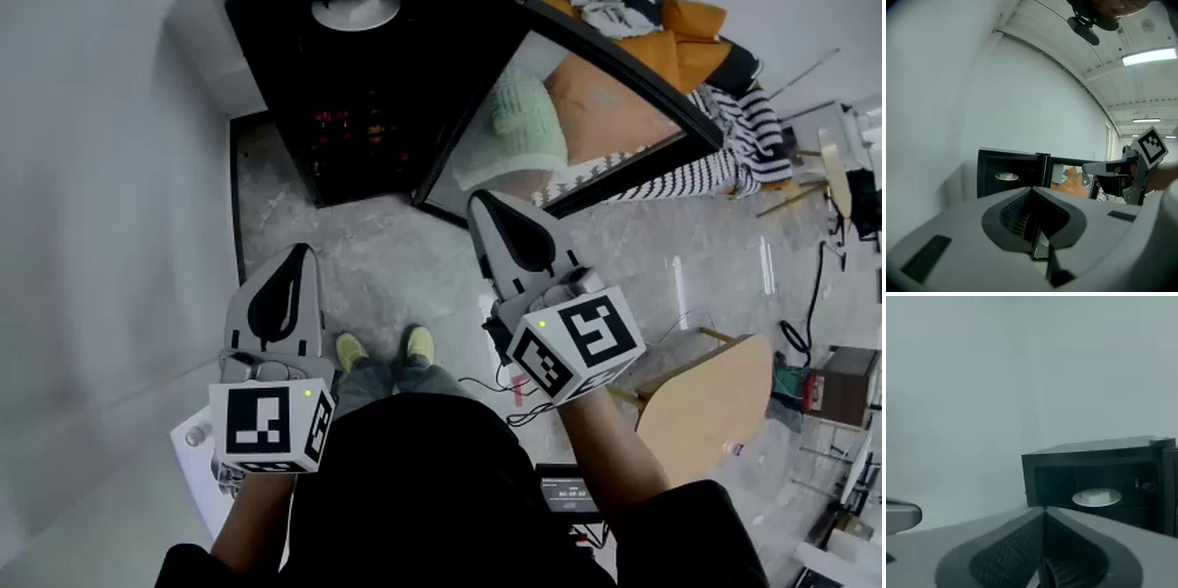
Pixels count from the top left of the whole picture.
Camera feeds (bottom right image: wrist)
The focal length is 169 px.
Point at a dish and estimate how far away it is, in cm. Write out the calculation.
Location: (1097, 499)
Edges: (1072, 497), (1121, 497)
Apparent span = 1121 − 1072 = 49 px
Physical span ≈ 15.2 cm
Distance = focal length × physical span ÷ apparent span = 169 × 15.2 ÷ 49 = 52.4 cm
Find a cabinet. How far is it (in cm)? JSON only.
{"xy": [1079, 462], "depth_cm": 41.2}
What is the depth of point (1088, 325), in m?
0.89
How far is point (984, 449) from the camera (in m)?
0.79
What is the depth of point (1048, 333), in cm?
98.3
